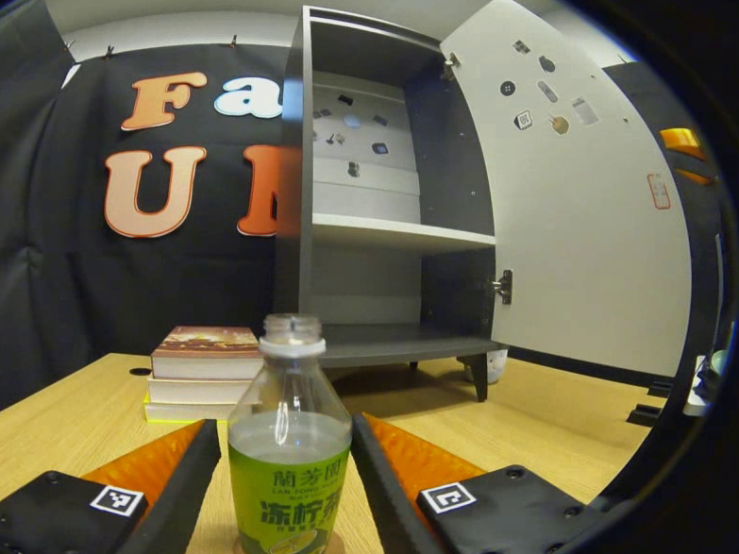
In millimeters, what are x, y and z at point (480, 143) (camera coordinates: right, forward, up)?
(86, 187, 104)

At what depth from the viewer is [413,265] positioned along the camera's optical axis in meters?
0.262

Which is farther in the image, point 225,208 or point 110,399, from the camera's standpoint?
point 225,208

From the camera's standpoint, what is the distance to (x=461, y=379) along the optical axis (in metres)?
0.236

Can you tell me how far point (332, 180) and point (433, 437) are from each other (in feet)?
0.726

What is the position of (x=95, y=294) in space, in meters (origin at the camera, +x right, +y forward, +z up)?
(-0.270, 0.210, -0.019)

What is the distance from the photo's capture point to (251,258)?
0.267 meters

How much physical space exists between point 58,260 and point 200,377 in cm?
25.7

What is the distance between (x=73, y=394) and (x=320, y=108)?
33.4 cm

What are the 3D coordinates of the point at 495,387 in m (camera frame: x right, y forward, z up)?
(0.108, 0.217, -0.097)

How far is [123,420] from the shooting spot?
0.337 feet

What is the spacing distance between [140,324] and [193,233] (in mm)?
119

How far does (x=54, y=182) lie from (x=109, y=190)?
9.0 cm

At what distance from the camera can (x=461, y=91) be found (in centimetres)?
19.3

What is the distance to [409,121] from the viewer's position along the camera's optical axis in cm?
27.6

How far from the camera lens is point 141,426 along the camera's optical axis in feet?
0.341

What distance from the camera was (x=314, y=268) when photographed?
22.8 centimetres

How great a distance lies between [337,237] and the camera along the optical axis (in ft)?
0.551

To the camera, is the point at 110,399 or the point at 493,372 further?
the point at 493,372

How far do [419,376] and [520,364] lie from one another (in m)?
0.124

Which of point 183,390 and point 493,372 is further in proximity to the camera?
point 493,372
